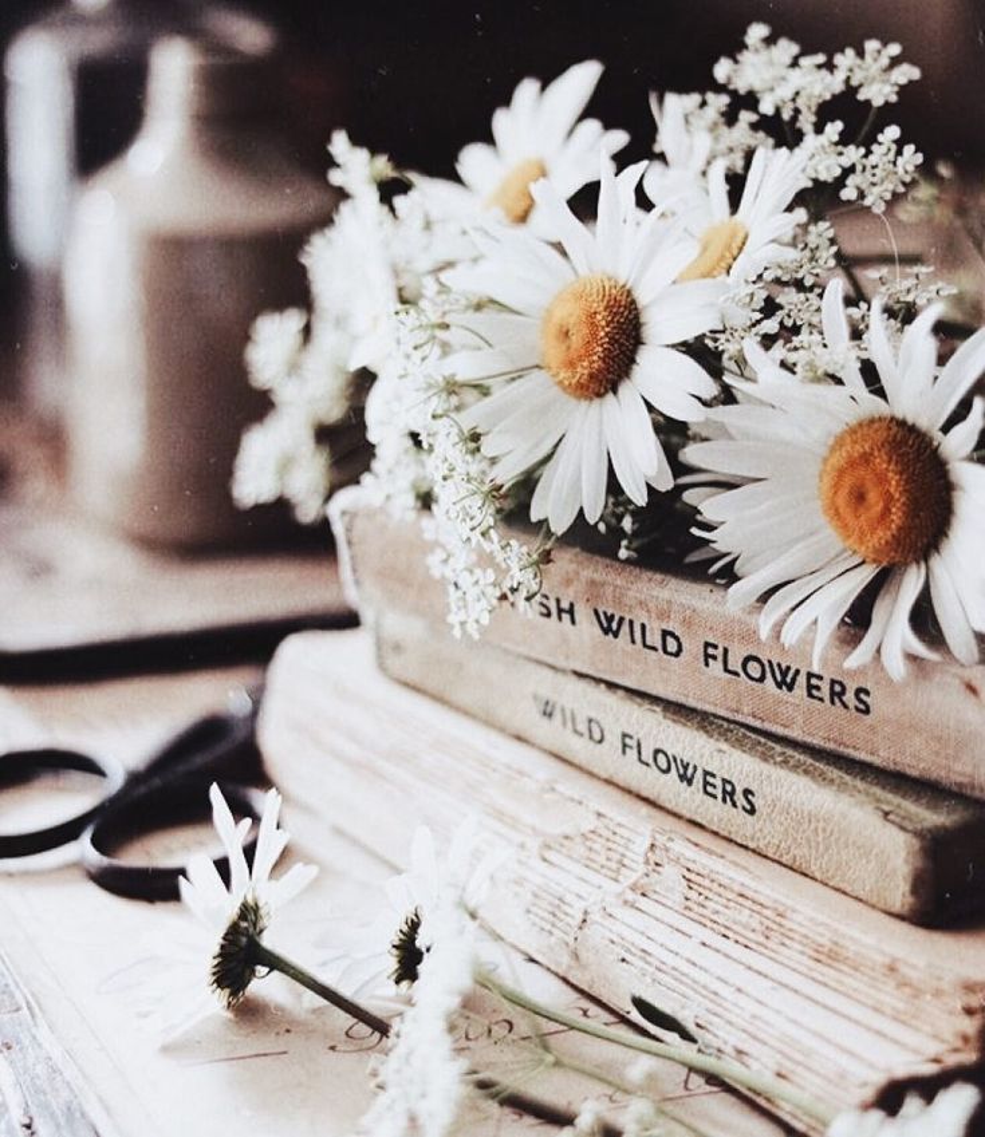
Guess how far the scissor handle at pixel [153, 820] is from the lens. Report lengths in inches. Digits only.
19.9
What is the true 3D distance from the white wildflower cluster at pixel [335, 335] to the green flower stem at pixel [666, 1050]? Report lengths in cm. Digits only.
19.9
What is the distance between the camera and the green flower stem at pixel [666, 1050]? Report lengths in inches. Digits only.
15.5
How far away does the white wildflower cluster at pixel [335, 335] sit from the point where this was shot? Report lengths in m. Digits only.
0.532
